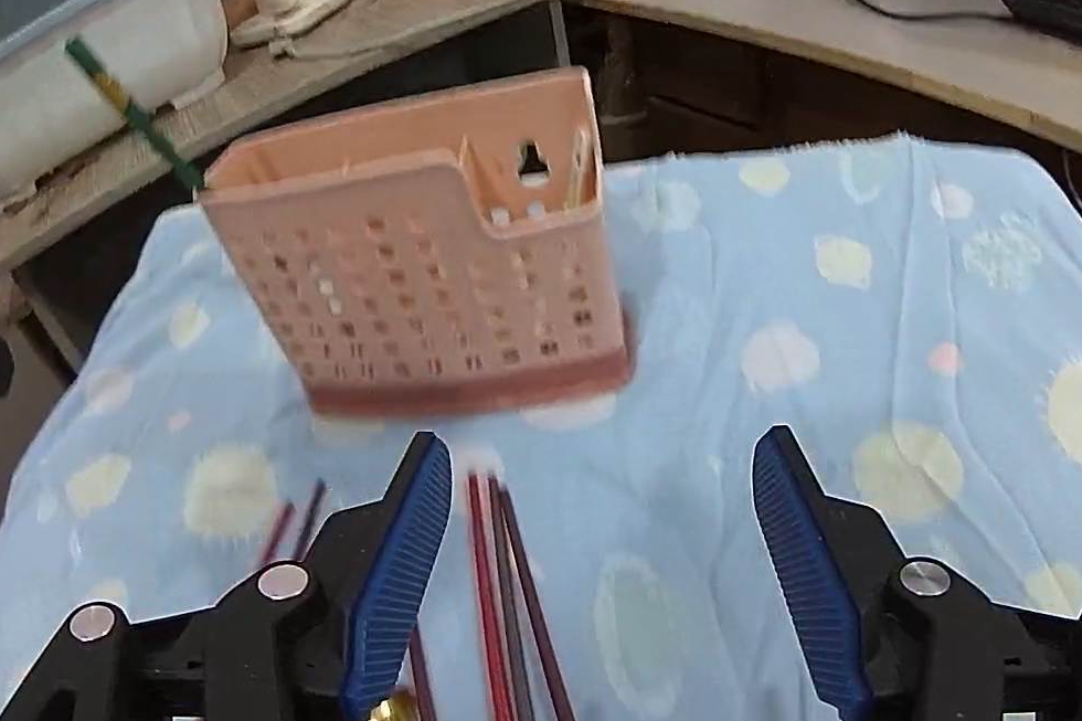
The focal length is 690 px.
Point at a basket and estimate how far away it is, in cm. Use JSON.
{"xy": [422, 256], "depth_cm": 28.8}
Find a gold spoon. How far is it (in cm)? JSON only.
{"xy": [391, 720], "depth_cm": 22.0}
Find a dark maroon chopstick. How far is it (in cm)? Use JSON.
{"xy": [508, 530], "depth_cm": 28.7}
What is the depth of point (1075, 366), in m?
0.286
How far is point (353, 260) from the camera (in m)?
0.292
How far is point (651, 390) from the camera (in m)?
0.339
